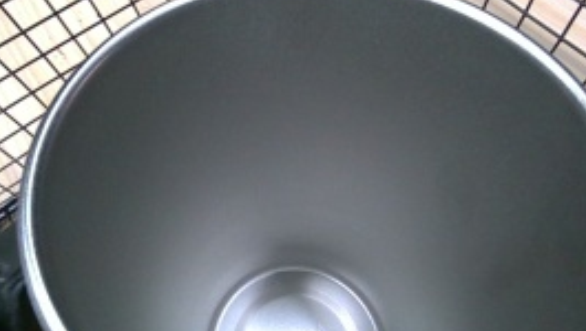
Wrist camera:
[request] Which one is less deep in the scene, the point at x=489, y=120 or the cup @ x=332, y=201?
[reply] The point at x=489, y=120.
[request] How far off is the point at x=396, y=115 from the cup @ x=332, y=201? A rough figure will do. Write numbers in words.
[reply] Three centimetres.
[request] Tell me if the point at x=461, y=226 is nearer to the camera than 5 centimetres.
[reply] No.
[request] Need depth of the point at x=396, y=115 from the camera. A rough figure will do. Write numbers in words.
[reply] Nine centimetres.
[request] From where this photo was taken, how far away is the point at x=149, y=137? A rough figure will do. Write numbers in words.
[reply] Nine centimetres.
